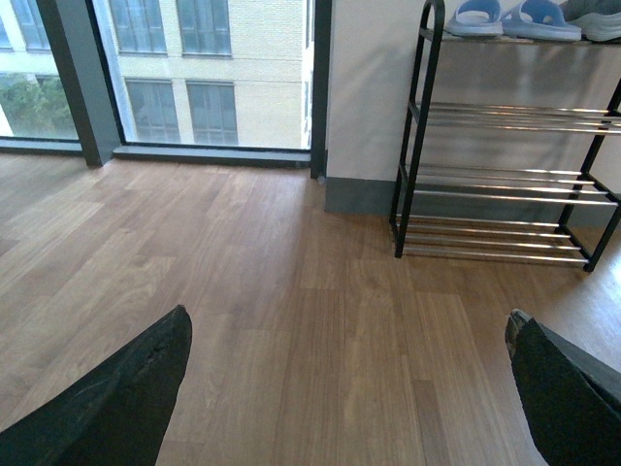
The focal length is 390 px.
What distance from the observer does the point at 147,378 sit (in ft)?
0.252

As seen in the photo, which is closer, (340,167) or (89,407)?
(89,407)

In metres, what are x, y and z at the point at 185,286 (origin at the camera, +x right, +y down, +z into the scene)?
(-0.285, 0.111, 0.889)

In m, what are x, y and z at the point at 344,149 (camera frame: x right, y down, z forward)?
(0.104, -0.266, 1.155)

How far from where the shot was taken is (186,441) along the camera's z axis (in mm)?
591

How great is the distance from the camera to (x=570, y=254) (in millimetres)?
1023

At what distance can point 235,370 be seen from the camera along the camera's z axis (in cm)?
69.8

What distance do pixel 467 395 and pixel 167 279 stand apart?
67.9 cm

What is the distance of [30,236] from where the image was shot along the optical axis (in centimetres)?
106.0

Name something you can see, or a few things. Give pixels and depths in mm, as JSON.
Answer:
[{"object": "slippers", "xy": [509, 16], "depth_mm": 770}]

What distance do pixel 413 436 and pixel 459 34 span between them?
2.494 feet

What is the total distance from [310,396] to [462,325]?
35.2cm

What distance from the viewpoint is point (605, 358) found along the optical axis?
2.376ft

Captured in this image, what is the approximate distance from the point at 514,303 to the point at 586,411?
88.3 centimetres

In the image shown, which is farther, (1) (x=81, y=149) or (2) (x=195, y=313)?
(1) (x=81, y=149)

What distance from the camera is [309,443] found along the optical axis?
0.594 meters

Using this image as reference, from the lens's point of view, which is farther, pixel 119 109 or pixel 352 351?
pixel 119 109

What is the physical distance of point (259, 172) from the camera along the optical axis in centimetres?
146.2
